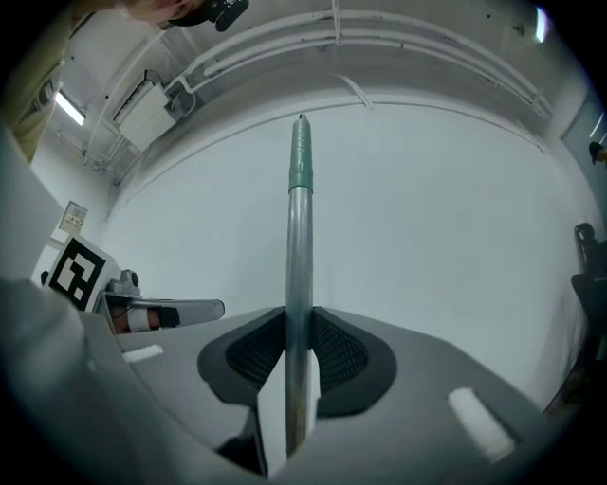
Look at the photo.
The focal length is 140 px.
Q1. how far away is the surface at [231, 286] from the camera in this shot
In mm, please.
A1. 418

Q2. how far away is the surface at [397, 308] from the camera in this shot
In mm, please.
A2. 302

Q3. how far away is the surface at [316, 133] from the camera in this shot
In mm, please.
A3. 584

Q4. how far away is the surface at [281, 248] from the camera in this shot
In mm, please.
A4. 426

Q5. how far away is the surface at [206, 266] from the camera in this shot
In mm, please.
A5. 465

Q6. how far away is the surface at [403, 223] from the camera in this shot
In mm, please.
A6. 368

